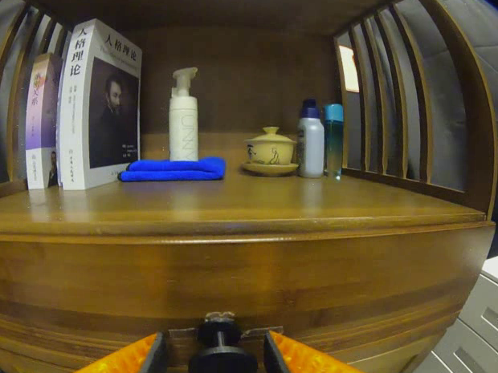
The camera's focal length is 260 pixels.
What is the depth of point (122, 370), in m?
0.096
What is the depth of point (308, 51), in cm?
45.9
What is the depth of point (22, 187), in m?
0.315
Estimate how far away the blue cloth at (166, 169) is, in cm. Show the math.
True size ≈ 15.1 cm
Edges: (125, 170), (225, 168)
Size in pixels = √((225 - 125)² + (170 - 168)²) = 100 px
Depth = focal length × true size / size in pixels = 260 × 15.1 / 100 = 39.3 cm
